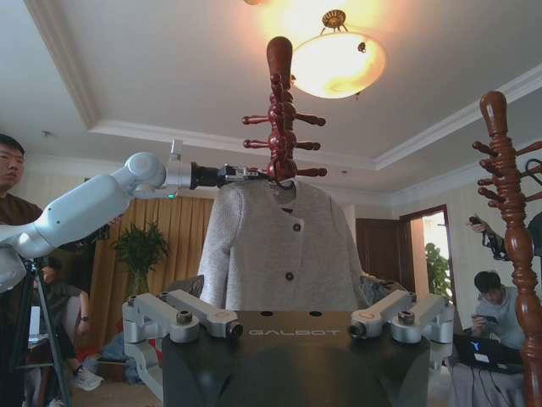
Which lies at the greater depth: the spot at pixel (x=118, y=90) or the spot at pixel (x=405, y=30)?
The spot at pixel (x=118, y=90).
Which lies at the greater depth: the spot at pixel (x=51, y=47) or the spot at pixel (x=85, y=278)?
The spot at pixel (x=85, y=278).
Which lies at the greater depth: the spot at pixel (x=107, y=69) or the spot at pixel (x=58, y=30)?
The spot at pixel (x=107, y=69).
